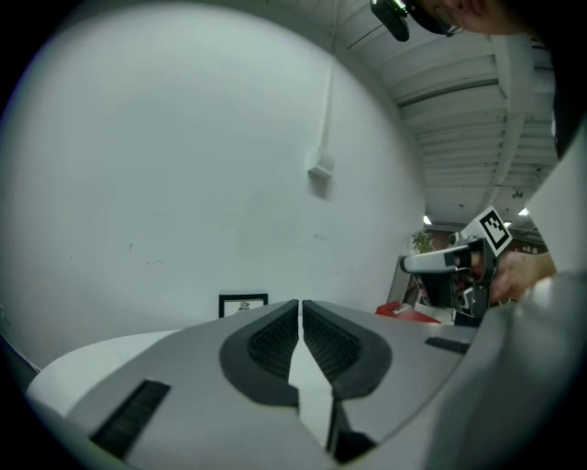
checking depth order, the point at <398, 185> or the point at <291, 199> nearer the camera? the point at <291, 199>
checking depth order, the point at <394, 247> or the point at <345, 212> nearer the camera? the point at <345, 212>
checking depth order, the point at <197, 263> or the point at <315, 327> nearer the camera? the point at <315, 327>
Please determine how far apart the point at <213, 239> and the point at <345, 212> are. about 518 millimeters
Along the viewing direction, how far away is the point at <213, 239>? about 338 millimeters
